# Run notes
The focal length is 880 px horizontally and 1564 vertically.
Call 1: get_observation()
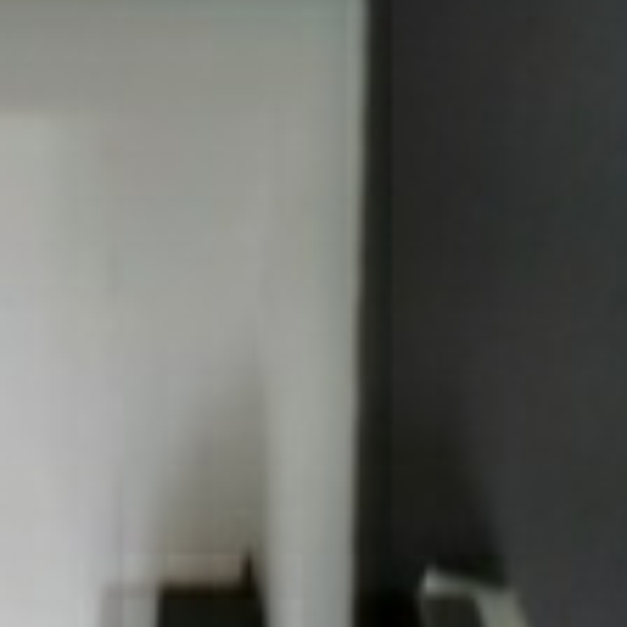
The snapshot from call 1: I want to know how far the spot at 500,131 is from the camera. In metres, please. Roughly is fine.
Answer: 0.19
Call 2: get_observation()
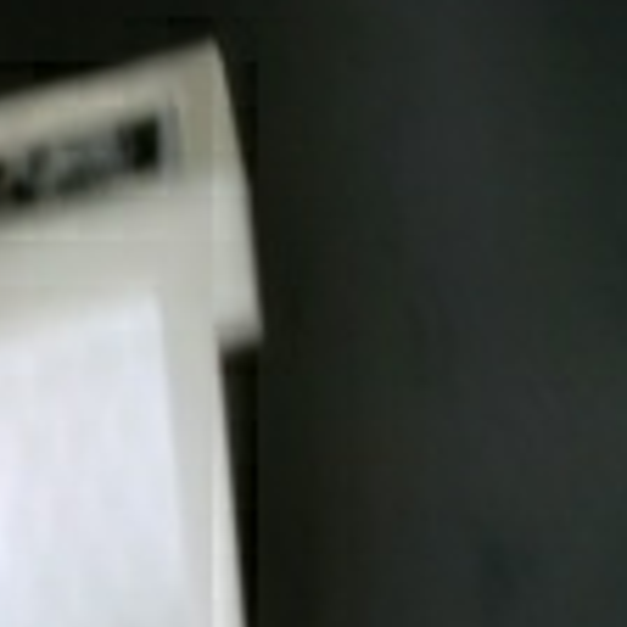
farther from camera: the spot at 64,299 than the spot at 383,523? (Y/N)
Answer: N
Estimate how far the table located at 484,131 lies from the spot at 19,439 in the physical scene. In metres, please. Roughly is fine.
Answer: 0.07
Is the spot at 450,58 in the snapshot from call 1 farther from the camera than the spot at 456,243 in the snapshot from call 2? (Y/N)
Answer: Y
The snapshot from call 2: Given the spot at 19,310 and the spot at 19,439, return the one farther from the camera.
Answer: spot at 19,439
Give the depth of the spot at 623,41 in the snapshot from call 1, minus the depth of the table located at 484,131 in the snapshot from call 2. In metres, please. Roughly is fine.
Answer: 0.07
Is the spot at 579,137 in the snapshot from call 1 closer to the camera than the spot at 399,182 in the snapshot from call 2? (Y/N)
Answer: N
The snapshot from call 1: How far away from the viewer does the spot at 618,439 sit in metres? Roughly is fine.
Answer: 0.21
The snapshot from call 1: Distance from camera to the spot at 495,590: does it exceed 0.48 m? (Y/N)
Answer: N
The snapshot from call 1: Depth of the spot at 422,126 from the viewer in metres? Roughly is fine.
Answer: 0.19
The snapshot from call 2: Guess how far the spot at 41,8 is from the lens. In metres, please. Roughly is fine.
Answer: 0.11
